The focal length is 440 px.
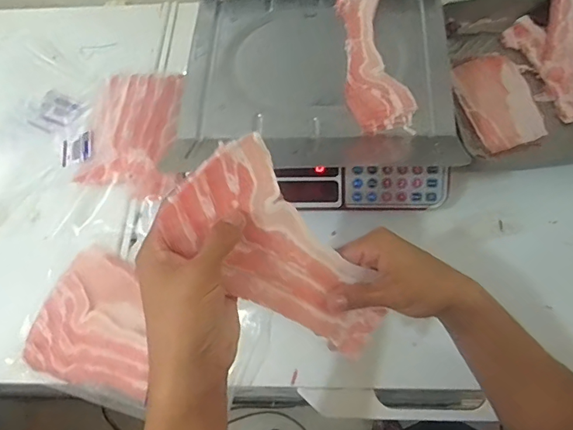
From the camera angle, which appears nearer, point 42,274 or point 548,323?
point 548,323

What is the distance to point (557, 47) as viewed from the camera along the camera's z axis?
0.658 m

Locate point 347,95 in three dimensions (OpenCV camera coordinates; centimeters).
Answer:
(7.8, -15.0, 55.4)

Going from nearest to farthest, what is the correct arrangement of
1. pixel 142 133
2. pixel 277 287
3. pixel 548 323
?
pixel 277 287 → pixel 548 323 → pixel 142 133

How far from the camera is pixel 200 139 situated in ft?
1.847

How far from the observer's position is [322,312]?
39.4cm

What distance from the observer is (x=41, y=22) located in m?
0.830

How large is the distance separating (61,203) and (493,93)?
65.0cm

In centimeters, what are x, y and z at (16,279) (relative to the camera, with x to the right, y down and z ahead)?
(-37.3, 9.0, 63.9)

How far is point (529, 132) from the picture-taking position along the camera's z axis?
0.607m

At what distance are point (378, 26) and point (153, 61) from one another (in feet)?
1.267

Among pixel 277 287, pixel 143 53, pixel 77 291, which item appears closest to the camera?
pixel 277 287

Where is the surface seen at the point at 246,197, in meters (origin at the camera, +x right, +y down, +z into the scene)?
(-0.032, -0.014, 0.360)

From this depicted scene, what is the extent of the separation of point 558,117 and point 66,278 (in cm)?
72.1

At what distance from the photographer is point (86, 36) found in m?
0.804

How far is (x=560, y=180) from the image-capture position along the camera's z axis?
1.966 ft

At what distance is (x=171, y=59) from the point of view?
29.93 inches

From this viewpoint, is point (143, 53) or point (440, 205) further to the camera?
point (143, 53)

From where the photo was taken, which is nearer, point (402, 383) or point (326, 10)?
point (402, 383)

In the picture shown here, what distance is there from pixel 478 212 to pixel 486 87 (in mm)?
196

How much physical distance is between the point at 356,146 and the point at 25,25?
0.669m

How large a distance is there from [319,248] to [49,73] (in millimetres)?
632

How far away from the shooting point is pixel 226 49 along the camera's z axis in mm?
619
